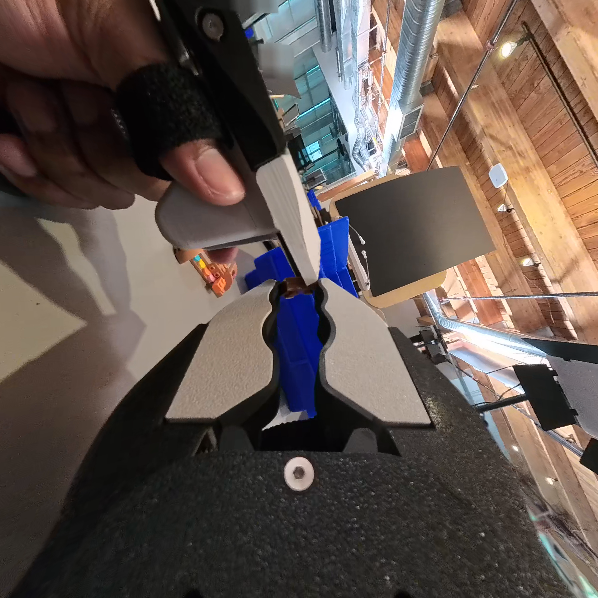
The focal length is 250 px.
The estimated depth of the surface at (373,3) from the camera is 15.1 feet.
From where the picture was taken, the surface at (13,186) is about 0.4 feet away.
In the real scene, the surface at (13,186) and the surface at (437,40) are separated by 15.9 feet, point to point.
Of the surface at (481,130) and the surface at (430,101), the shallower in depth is the surface at (481,130).
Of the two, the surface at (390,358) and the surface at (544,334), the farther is the surface at (544,334).
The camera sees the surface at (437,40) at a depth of 10.5 feet.
